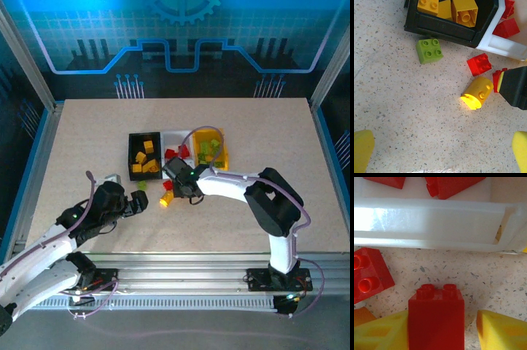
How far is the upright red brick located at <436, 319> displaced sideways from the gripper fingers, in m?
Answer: Left by 0.005m.
